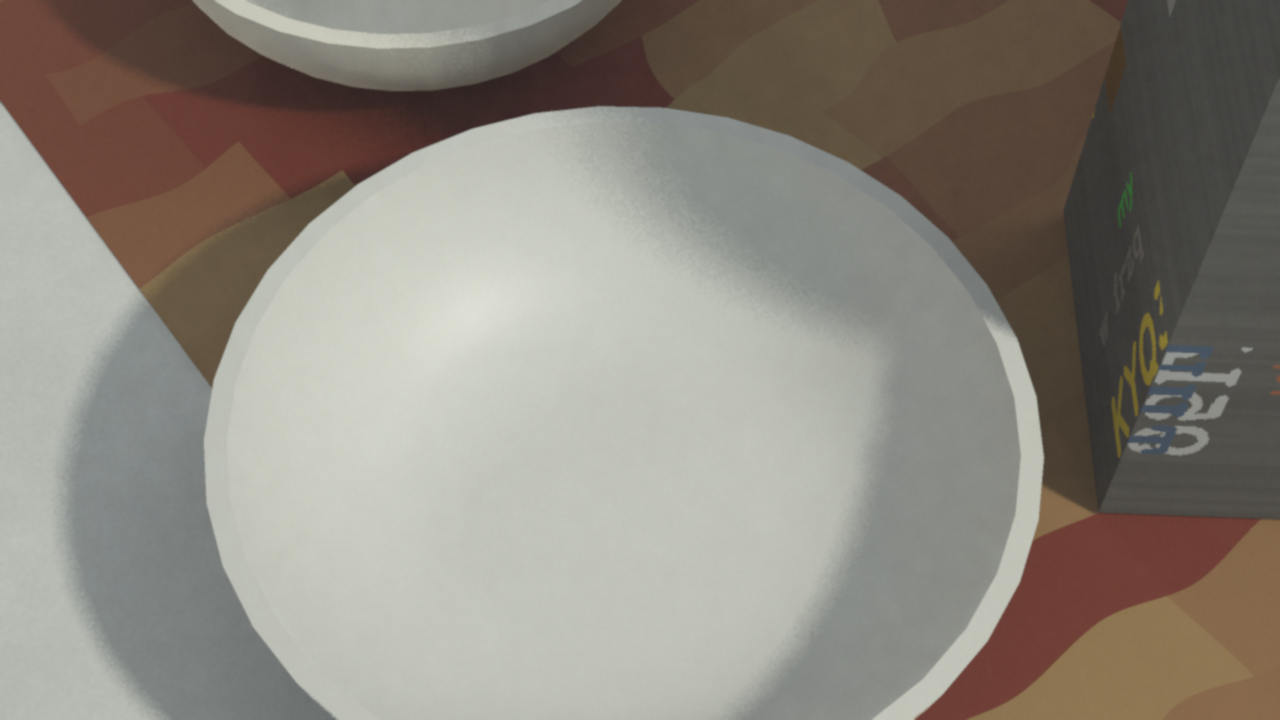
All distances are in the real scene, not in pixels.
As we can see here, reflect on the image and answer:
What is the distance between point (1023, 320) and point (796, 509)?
0.175 ft

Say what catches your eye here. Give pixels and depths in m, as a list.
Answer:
- bowl (623,435): 0.291 m

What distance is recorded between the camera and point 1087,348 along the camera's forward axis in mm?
300

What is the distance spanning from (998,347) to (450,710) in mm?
89

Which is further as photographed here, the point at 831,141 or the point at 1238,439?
the point at 831,141

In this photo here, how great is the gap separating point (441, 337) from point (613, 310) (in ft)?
0.088

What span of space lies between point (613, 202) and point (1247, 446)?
0.325ft

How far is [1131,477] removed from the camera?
0.280 metres

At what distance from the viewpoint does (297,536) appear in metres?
0.267

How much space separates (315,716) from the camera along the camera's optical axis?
0.883 ft

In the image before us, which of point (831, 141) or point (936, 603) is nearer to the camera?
point (936, 603)

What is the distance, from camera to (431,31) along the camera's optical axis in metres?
0.337

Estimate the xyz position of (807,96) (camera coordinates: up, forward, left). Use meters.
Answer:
(0.045, 0.335, -0.029)

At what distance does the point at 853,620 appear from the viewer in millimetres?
271

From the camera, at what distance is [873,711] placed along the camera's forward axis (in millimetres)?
249

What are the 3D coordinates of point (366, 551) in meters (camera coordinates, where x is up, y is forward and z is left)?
(-0.027, 0.275, 0.038)

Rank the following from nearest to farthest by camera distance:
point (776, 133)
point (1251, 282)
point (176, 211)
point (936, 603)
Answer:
point (1251, 282), point (936, 603), point (776, 133), point (176, 211)

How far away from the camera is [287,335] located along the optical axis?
27.6 cm
